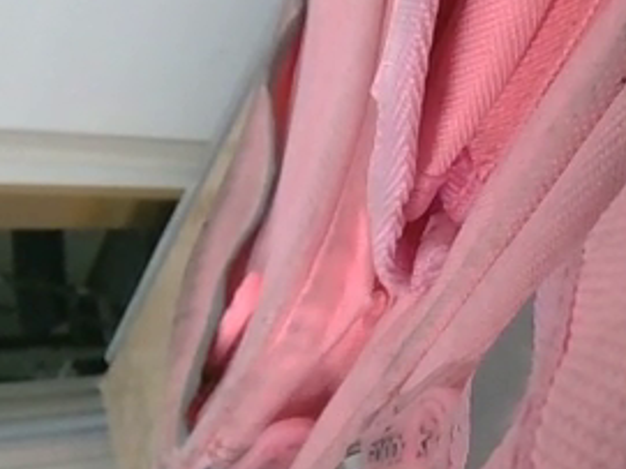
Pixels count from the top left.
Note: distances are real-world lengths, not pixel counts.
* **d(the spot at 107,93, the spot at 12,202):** 0.142 m.
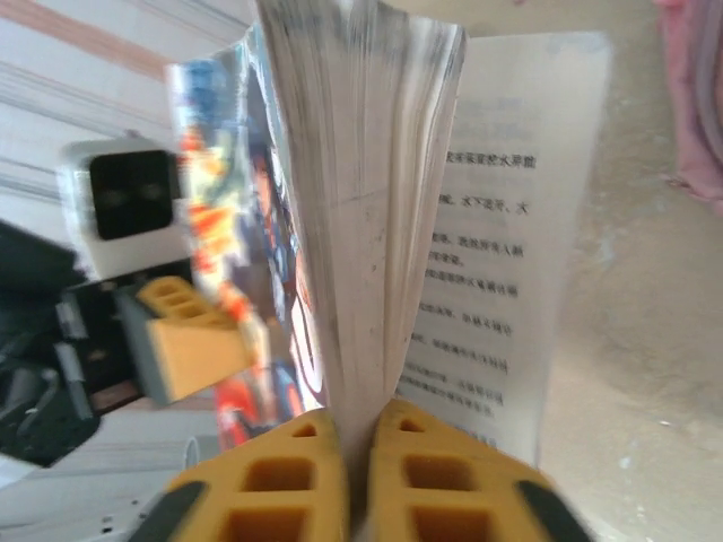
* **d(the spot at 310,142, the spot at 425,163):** 0.024 m.
